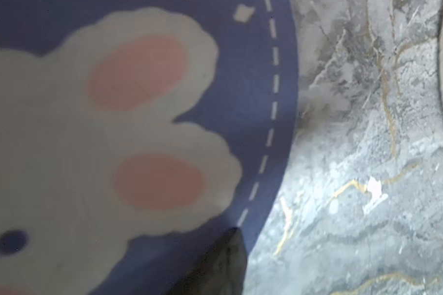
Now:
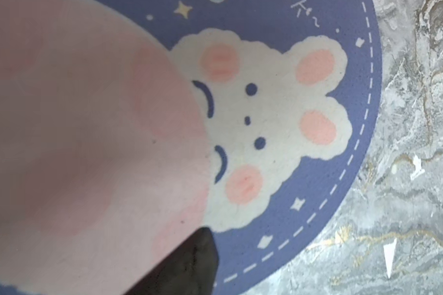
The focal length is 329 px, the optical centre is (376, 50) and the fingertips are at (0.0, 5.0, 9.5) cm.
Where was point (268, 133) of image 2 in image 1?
[31, 219]
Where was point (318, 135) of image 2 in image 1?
[165, 195]
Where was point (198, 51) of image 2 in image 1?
out of view
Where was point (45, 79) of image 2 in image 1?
out of view
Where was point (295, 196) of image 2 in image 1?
out of view
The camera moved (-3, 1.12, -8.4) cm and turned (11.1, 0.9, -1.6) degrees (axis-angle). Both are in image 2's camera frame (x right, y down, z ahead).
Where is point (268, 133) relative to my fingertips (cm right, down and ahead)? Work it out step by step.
Match in image 1: (31, 219)
Lens distortion: small
With the camera's turn undone = (31, 219) rotated by (-11.1, -0.9, 1.6) degrees = (-33, 302)
Disparity in x = -33 - 268 = -301 px
Pixels from centre = -33 - 376 = -409 px
Depth = (focal length · move right - pixels from centre · move ahead) / disparity = (329 · (-3) - (-409) · (-8.4)) / (-301) = (-987 - 3435.6) / (-301) = -4422.6 / (-301) = 14.7 cm
Right of the camera ≈ -4.8 cm
Down from the camera ≈ 3.5 cm
Offset = (right, down, depth) - fingertips = (-4.8, 3.5, 14.7) - (0.0, 5.0, 9.5) = (-4.8, -1.5, 5.2) cm
Between the fingers? no
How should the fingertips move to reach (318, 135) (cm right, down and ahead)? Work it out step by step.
Match in image 1: (165, 195)
Lens distortion: small
With the camera's turn undone = (165, 195) rotated by (-11.1, -0.9, 1.6) degrees = (127, 274)
Disparity in x = 127 - 318 = -191 px
Pixels from centre = 127 - 376 = -249 px
Depth = (focal length · move right - pixels from centre · move ahead) / disparity = (329 · (-3) - (-249) · (-8.4)) / (-191) = (-987 - 2091.6) / (-191) = -3078.6 / (-191) = 16.1 cm
Right of the camera ≈ -2.8 cm
Down from the camera ≈ 3.9 cm
Offset = (right, down, depth) - fingertips = (-2.8, 3.9, 16.1) - (0.0, 5.0, 9.5) = (-2.8, -1.1, 6.6) cm
Between the fingers? no
